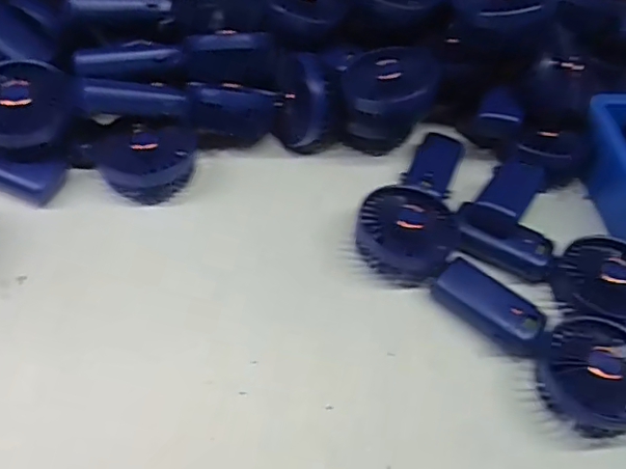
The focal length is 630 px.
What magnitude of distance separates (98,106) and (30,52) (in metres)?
0.145

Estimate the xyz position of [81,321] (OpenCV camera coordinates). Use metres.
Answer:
(-0.185, 0.069, 0.498)

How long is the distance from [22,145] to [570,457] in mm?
505

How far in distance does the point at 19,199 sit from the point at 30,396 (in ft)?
0.603

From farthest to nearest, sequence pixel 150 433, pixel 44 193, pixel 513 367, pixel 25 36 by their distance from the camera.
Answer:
pixel 25 36 → pixel 44 193 → pixel 513 367 → pixel 150 433

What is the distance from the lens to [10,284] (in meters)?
0.508

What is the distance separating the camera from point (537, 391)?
486 millimetres

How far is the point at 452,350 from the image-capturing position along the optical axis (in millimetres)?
507

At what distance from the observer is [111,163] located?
56.8cm

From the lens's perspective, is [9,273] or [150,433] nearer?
[150,433]

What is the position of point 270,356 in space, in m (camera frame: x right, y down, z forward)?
(-0.033, 0.095, 0.489)

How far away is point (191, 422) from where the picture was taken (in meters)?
0.452

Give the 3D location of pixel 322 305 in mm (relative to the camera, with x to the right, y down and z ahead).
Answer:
(8, 59, 522)

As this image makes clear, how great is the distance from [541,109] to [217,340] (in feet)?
1.213

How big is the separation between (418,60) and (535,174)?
0.153 metres

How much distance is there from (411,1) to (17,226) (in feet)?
1.363

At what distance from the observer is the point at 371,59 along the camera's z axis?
1.913ft

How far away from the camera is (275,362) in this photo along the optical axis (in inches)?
19.07

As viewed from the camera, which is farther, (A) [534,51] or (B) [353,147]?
(B) [353,147]

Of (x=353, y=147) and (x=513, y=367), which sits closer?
(x=513, y=367)

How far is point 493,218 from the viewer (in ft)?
1.880

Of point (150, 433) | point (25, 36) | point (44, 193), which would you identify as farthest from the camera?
point (25, 36)

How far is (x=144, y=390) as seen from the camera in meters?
0.467
